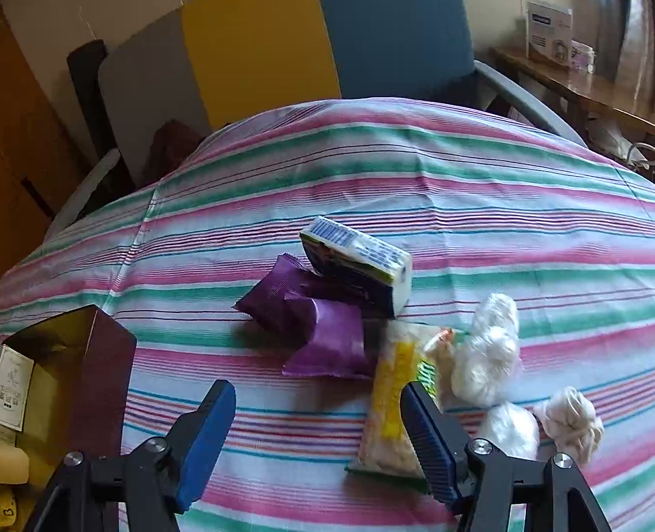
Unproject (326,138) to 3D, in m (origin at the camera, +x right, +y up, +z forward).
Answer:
(0.000, 0.139, 0.309)

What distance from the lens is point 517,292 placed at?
20.3cm

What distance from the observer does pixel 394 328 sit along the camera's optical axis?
18.7 cm

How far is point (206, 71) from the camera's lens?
0.672 meters

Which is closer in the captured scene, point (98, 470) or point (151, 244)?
point (98, 470)

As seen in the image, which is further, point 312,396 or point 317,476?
point 312,396

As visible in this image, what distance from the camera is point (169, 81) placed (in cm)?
68.6

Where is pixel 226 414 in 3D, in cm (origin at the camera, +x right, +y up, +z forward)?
(-3.7, -5.3, 9.6)

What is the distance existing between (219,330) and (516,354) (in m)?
0.212

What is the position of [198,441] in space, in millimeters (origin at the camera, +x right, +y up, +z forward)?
(-37, -49, 70)

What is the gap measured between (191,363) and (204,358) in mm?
13

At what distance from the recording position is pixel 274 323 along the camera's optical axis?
199 mm

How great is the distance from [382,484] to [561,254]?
0.784ft

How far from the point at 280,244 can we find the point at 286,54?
2.145 feet

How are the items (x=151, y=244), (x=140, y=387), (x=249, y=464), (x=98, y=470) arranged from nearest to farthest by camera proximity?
(x=98, y=470), (x=249, y=464), (x=140, y=387), (x=151, y=244)

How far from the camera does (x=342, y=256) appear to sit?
7.42 inches

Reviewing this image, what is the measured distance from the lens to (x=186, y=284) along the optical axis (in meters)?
0.267

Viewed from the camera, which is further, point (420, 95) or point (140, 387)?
point (420, 95)

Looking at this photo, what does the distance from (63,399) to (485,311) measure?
0.387m

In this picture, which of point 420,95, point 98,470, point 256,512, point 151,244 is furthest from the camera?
point 420,95

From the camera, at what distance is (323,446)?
16.0cm

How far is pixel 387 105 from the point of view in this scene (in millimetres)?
320

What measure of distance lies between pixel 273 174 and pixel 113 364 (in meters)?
0.251
